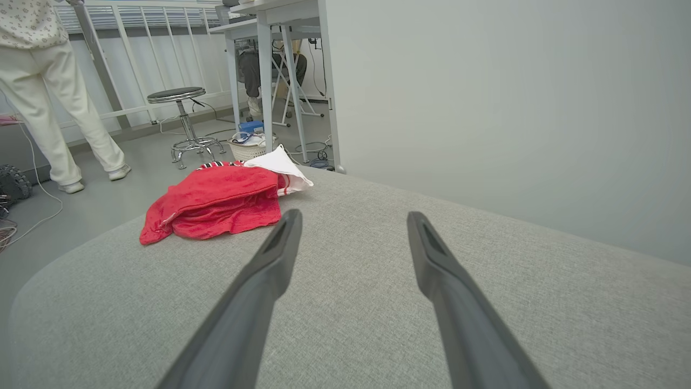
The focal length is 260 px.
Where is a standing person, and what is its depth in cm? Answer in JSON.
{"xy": [66, 79], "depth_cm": 138.2}
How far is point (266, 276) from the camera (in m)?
0.078
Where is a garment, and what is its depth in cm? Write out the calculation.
Pixel: (215, 203)
Endpoints: (147, 213), (279, 188)
Size in pixels = √((279 - 147)² + (213 - 188)²) = 134 px
Actual size ≈ 19.9 cm
Depth = focal length × actual size / size in pixels = 260 × 19.9 / 134 = 38.6 cm
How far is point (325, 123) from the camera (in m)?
2.382
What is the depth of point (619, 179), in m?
0.429
